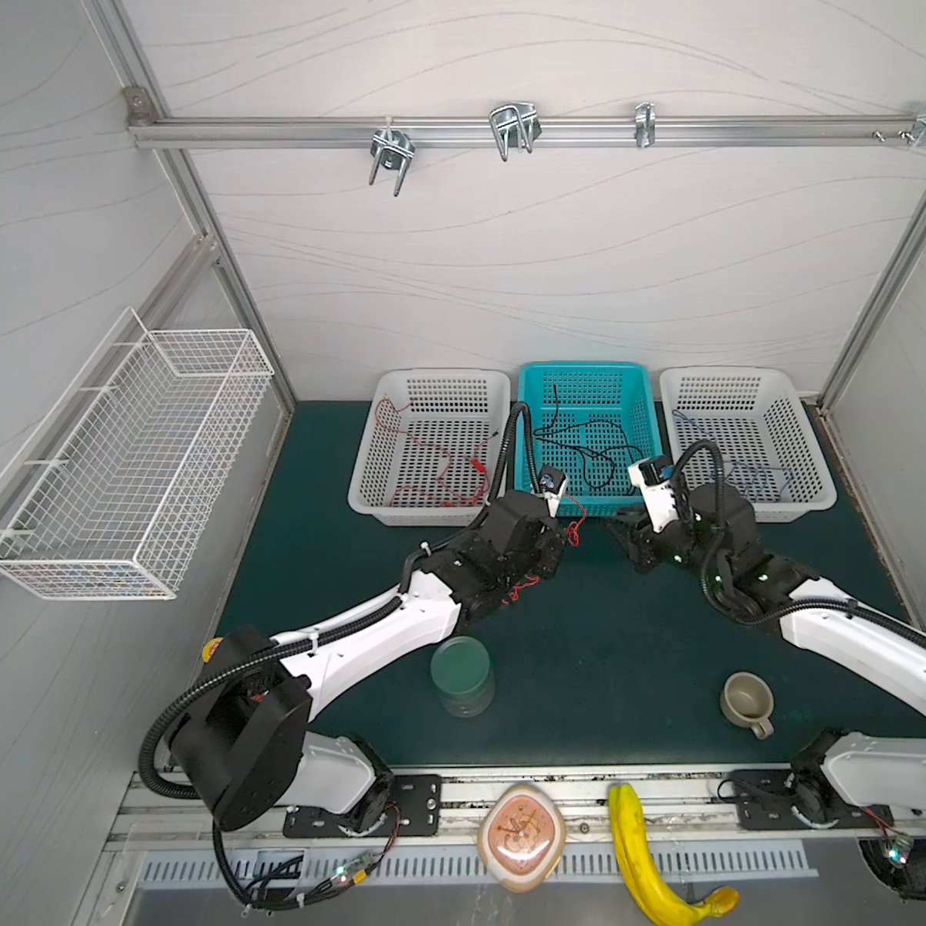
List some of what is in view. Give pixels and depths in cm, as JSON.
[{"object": "blue cable", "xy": [784, 494], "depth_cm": 107.5}, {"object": "red cable in basket", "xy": [480, 467], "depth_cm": 111.8}, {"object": "beige ceramic mug", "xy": [748, 697], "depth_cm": 84.2}, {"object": "pink round toy dish", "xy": [524, 833], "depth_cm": 70.6}, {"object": "green cylindrical container", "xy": [461, 675], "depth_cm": 75.8}, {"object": "yellow banana", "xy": [632, 846], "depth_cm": 67.4}]
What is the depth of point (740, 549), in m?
0.62
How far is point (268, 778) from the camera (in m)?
0.43
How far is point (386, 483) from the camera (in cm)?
108.4
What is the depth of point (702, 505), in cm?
63.1
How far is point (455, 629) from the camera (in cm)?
59.0
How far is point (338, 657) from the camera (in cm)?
47.3
